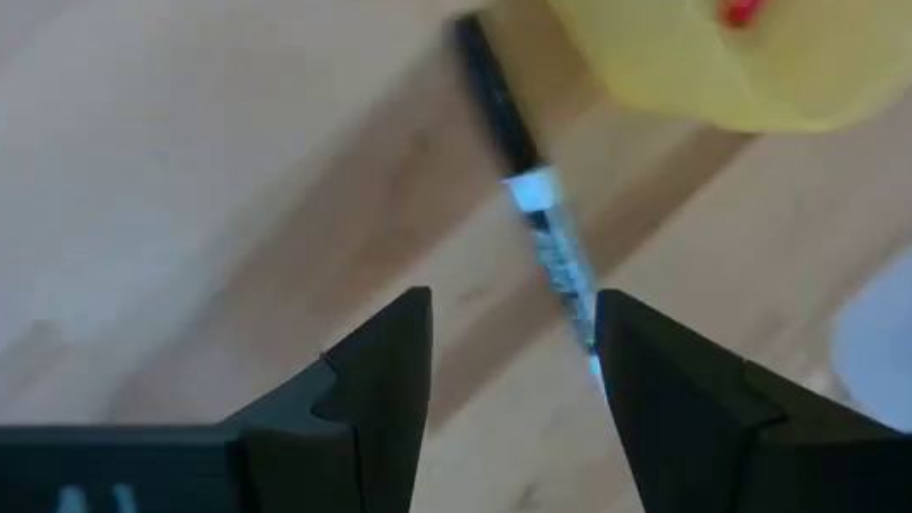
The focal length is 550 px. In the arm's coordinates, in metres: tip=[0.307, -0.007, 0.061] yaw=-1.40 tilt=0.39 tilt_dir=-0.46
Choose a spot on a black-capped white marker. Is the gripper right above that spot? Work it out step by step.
Black-capped white marker: pixel (529, 201)
Going straight down, the gripper lands at: (460, 280)
Offset right in the picture ~ 0.019 m
Offset up in the picture ~ 0.024 m
Picture right, in the arm's axes = (cos(yaw), sin(yaw)) = (cos(-1.40), sin(-1.40)) = (0.170, -0.985)
Picture up, in the arm's axes = (-sin(yaw), cos(yaw)) = (0.985, 0.170)
Move = offset right * picture right + offset up * picture up = 0.019 * (0.170, -0.985) + 0.024 * (0.985, 0.170) = (0.027, -0.015) m
New position = tip + move = (0.307, -0.007) + (0.027, -0.015) = (0.334, -0.022) m
Distance to move = sqrt(0.027**2 + (-0.015)**2) = 0.031 m
Lined up (within 0.02 m)? 0.031 >= 0.02, so no
